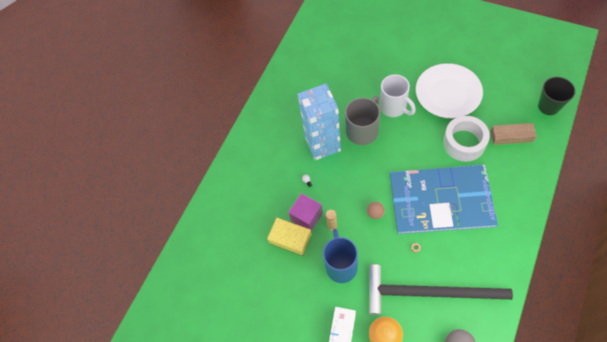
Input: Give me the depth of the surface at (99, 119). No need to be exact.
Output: 2.4 m
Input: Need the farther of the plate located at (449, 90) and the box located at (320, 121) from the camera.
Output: the plate
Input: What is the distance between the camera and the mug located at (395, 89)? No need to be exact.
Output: 1.4 m
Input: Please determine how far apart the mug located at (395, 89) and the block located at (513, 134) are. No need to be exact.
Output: 0.3 m
